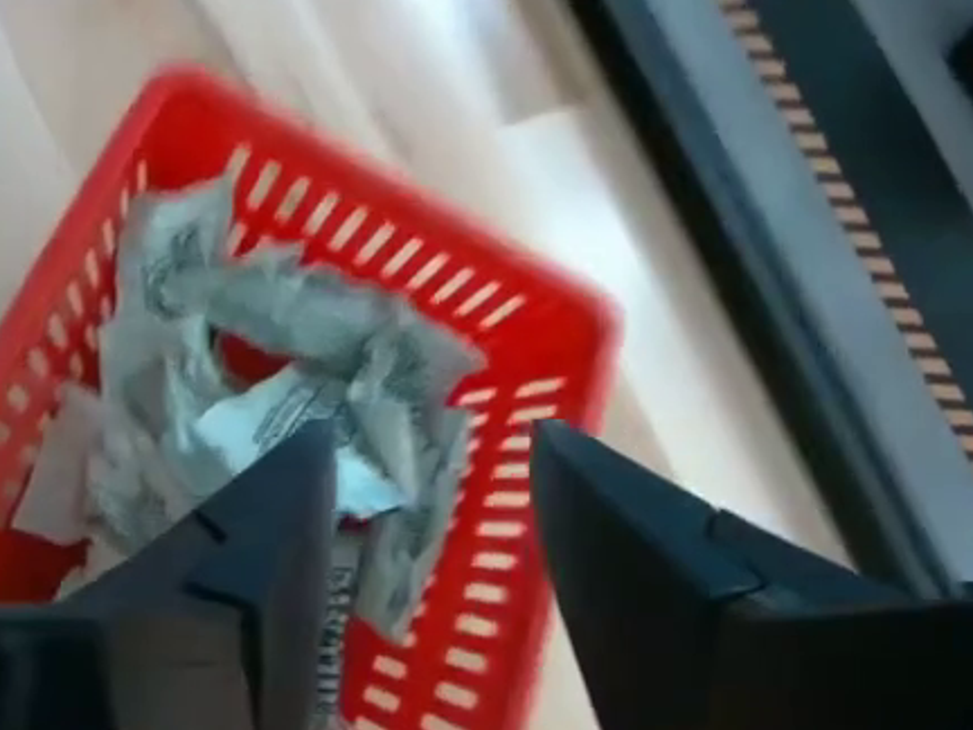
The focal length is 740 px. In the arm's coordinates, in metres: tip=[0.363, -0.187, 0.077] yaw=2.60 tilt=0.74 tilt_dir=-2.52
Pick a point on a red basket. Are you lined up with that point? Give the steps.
Red basket: pixel (438, 686)
Spot straight below the gripper: (356, 490)
Offset right in the image ≈ 0.021 m
Offset up in the image ≈ -0.040 m
Image right, in the arm's axes = (cos(yaw), sin(yaw)) = (cos(2.60), sin(2.60)) = (-0.857, 0.516)
Image up, in the arm's axes = (-sin(yaw), cos(yaw)) = (-0.516, -0.857)
Move = offset right * image right + offset up * image up = 0.021 * (-0.857, 0.516) + (-0.040) * (-0.516, -0.857) = (0.003, 0.045) m
New position = tip + move = (0.363, -0.187) + (0.003, 0.045) = (0.366, -0.142) m
Distance to move = sqrt(0.003^2 + 0.045^2) = 0.045 m
Lined up (within 0.02 m)? 0.045 >= 0.02, so no
